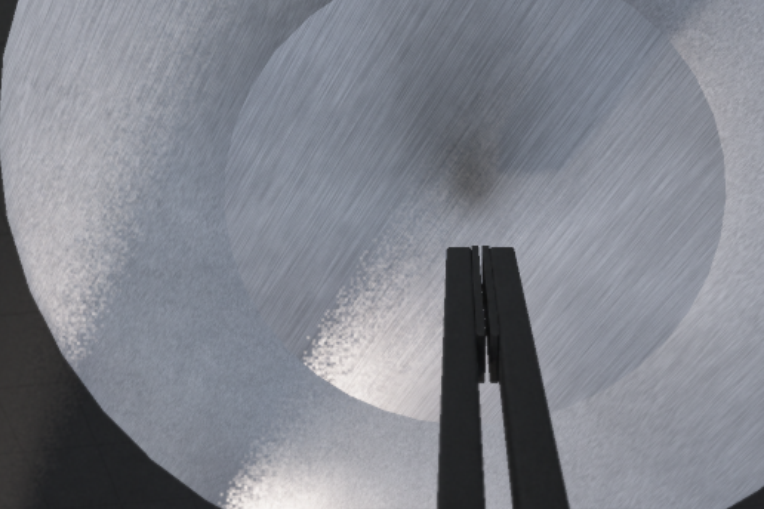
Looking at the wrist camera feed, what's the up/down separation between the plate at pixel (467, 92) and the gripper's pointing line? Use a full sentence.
The gripper's vertical error to the plate, expressed in its own frame, is 4.1 centimeters up.
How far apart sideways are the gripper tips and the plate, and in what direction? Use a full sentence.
To line the gripper up with the plate, it needs to move 0.3 centimeters to the left.
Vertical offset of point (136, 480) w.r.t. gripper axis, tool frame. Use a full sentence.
From the hand camera's perspective, point (136, 480) is offset from the gripper centerline by 10.8 centimeters down.
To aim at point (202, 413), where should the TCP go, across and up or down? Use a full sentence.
Lining up the fingers on point (202, 413) means moving them 9.1 centimeters to the left and 6.5 centimeters down.
